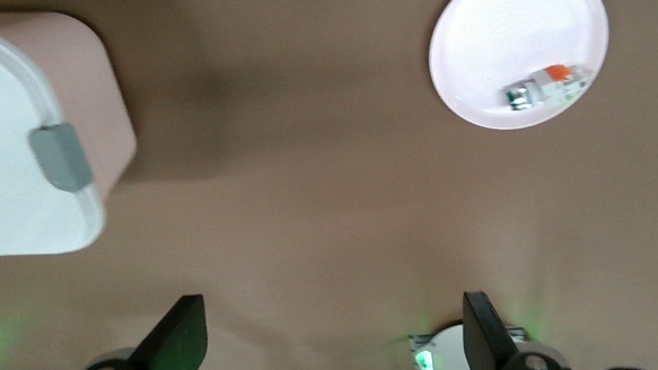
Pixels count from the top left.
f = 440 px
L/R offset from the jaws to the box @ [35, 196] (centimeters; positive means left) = 29
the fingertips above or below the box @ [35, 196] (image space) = below
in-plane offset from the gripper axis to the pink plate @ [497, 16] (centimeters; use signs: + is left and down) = [-16, -16]
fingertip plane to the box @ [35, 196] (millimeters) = 241
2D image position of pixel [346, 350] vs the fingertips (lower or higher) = lower
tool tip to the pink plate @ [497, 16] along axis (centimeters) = 32
